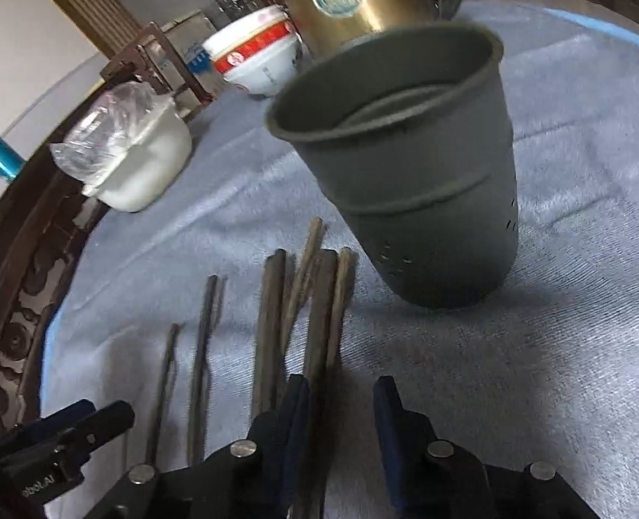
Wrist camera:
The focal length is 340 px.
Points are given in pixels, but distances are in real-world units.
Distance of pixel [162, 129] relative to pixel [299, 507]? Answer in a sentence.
Pixel [162, 129] lies at a distance from pixel [299, 507] of about 16.7 inches.

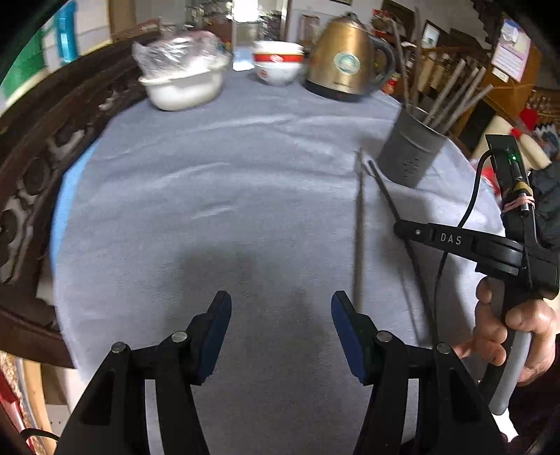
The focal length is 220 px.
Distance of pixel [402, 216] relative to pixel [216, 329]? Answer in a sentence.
Pixel [402, 216] lies at a distance from pixel [216, 329] of about 9.4 inches.

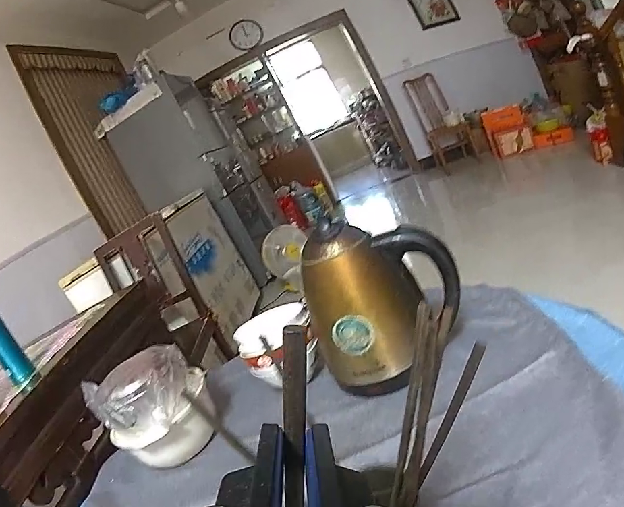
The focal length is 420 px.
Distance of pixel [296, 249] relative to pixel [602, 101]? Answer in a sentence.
Pixel [296, 249] lies at a distance from pixel [602, 101] of about 141.2 inches.

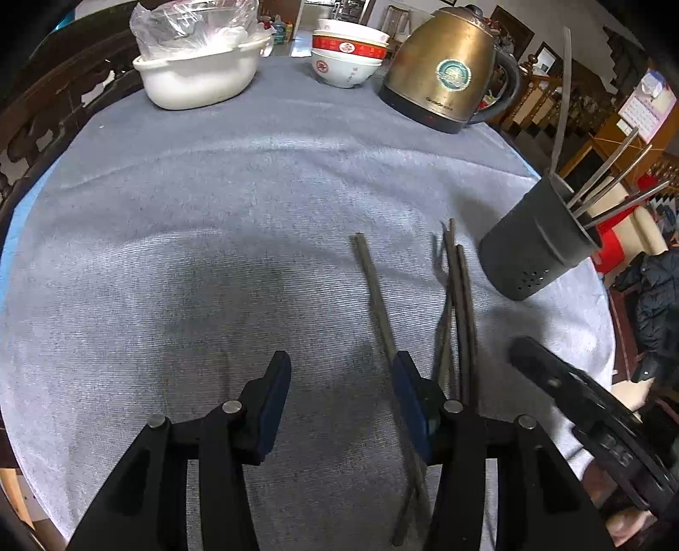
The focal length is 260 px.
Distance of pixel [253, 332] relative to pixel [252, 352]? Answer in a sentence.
Pixel [253, 332] lies at a distance from pixel [252, 352] of about 0.4 inches.

